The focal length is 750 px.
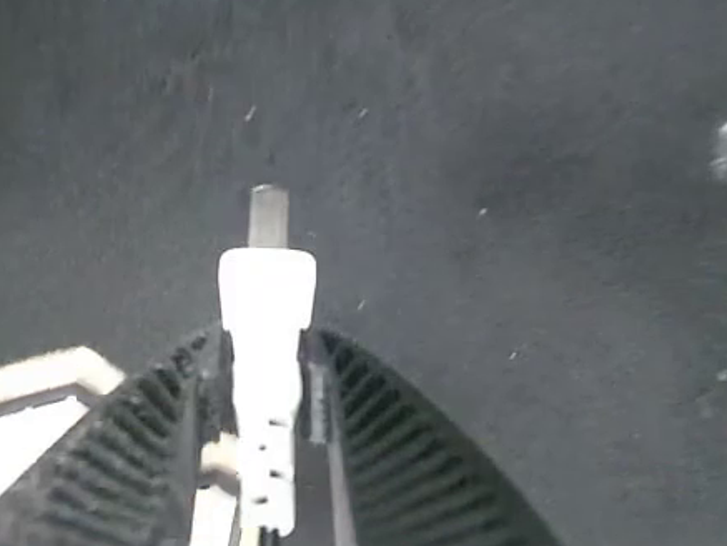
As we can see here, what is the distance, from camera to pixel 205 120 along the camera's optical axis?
0.180m

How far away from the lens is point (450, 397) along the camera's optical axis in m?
0.224

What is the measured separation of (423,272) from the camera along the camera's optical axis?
0.661ft

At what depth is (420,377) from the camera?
220 mm

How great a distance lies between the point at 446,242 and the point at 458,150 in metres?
0.025

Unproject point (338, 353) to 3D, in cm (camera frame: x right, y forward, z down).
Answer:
(-0.4, 12.5, 1.3)

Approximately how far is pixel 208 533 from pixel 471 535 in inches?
6.93

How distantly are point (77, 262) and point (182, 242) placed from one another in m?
0.030

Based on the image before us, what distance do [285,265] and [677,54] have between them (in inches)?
4.21

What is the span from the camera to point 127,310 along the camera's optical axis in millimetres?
207

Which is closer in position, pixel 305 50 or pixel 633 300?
pixel 305 50

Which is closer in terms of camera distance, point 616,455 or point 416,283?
point 416,283

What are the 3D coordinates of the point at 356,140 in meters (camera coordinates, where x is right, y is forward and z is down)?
(-0.002, 0.183, -0.032)

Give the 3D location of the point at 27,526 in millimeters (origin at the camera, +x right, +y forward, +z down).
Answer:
(-39, 85, 29)

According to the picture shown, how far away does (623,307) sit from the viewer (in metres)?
0.207

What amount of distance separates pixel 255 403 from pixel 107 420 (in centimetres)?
3.0

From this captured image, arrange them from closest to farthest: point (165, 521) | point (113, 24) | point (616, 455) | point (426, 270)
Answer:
point (165, 521) < point (113, 24) < point (426, 270) < point (616, 455)

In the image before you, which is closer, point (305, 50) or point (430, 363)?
point (305, 50)

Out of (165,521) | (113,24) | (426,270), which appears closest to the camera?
(165,521)

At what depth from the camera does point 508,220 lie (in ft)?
0.636

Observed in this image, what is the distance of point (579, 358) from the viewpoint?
21.6 centimetres

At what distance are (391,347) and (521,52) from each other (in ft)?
0.284

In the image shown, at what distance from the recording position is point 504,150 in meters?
0.184
